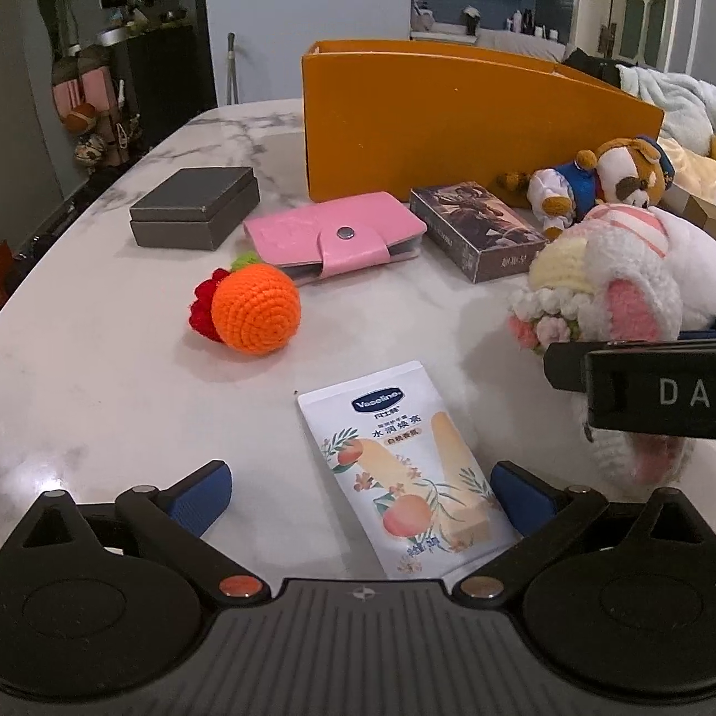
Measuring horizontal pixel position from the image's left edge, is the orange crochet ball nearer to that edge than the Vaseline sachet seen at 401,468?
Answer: yes
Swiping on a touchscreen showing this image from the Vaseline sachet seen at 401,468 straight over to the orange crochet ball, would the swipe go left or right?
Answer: left
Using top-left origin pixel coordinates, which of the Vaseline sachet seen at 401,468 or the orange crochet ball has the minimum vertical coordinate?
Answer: the orange crochet ball
